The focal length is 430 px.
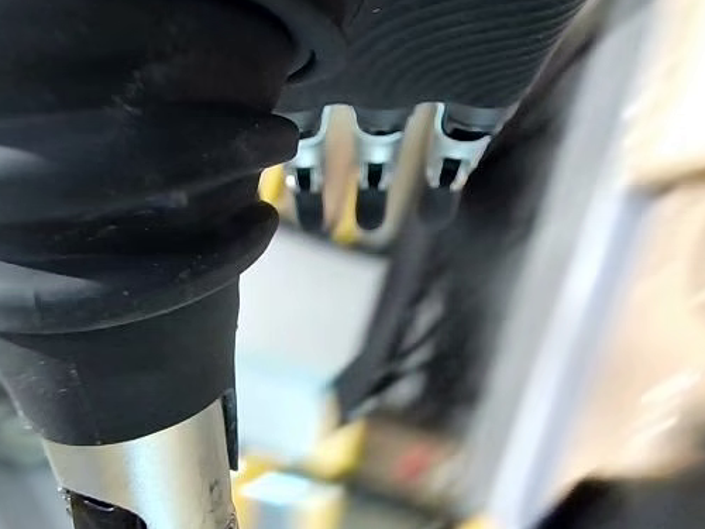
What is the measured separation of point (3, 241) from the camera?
49 mm

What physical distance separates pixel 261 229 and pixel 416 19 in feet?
0.13

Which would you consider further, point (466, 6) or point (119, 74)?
point (466, 6)

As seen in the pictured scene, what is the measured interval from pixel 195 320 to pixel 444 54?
0.203 feet

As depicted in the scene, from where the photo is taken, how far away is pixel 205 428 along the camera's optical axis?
0.249 ft

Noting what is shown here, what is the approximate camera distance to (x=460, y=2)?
0.07 meters

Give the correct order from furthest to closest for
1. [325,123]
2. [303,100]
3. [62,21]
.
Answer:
[325,123]
[303,100]
[62,21]

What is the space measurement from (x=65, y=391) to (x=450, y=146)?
0.389 feet

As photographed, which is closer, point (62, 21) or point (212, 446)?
point (62, 21)

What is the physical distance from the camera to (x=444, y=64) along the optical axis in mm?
80

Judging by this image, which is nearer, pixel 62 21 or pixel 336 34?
pixel 62 21

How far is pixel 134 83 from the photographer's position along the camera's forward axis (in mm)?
45

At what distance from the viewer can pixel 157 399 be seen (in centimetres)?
6.6

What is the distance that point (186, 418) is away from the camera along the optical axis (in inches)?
2.81

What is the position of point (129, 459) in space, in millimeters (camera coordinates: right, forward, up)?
(-37, 68, -32)

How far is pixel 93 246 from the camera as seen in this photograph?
2.02 inches

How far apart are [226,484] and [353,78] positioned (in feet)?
0.28

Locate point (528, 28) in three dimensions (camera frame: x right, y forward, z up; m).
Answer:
(0.029, 0.074, 0.039)

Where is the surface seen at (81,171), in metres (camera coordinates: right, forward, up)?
(-0.029, 0.044, 0.010)

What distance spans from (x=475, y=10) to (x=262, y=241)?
0.158 ft

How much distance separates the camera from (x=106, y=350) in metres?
0.06

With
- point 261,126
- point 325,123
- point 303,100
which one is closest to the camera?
point 261,126
